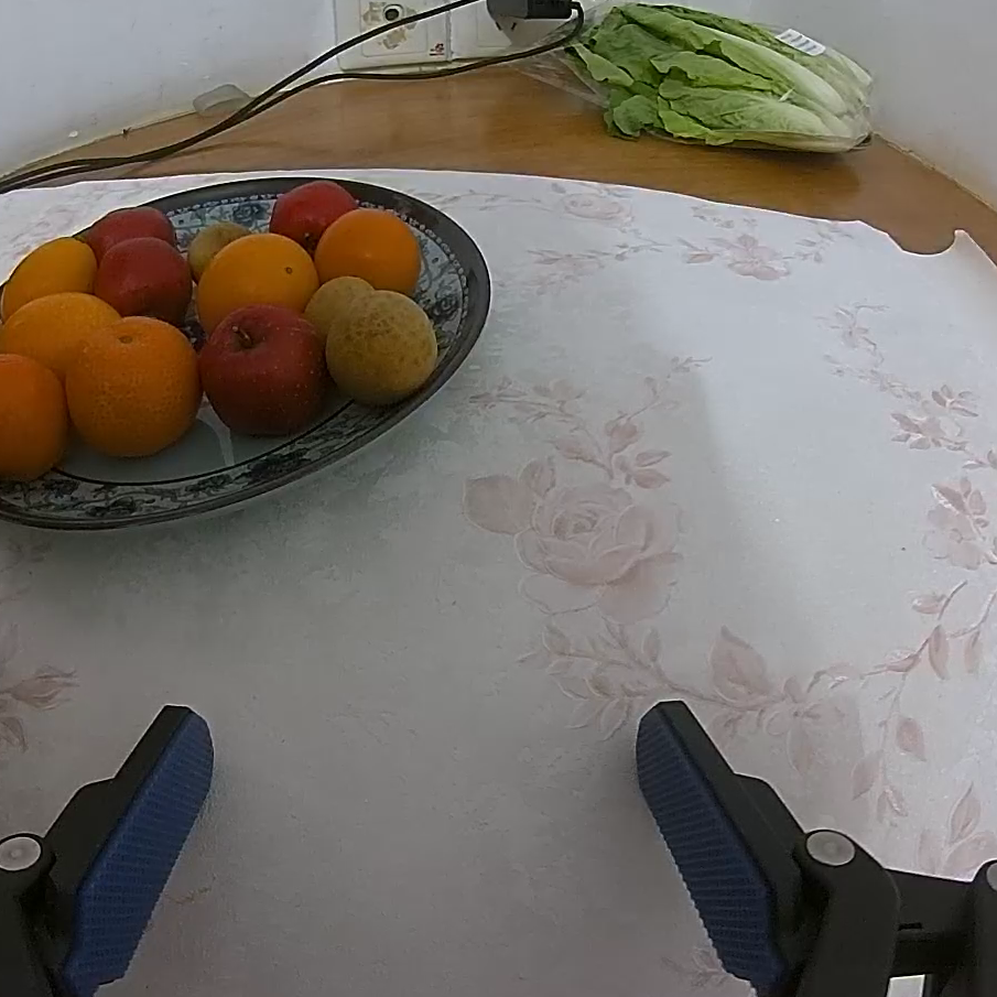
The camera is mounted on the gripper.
**Question:** If the red fruit at x=262, y=362's image x-coordinate (increasing rightward) were mistakenly reported using the bagged lettuce's, would the value be too large or too small? Answer in JSON.
**Answer:** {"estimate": "too large"}

**Question:** If x runs from the photo's left edge rightward, is the red fruit at x=262, y=362's x minus the bagged lettuce's x positive? Answer in JSON.
**Answer:** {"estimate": "no"}

**Question:** To make the red fruit at x=262, y=362 as far from the camera as the bagged lettuce, which way would the red fruit at x=262, y=362 need to move, toward the camera or away from the camera? Answer in JSON.
**Answer:** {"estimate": "away from the camera"}

**Question:** Suppose a leash fixed at the camera lets a toy go as far as the bagged lettuce at most. Could the toy get to the red fruit at x=262, y=362? Answer in JSON.
**Answer:** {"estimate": "yes"}

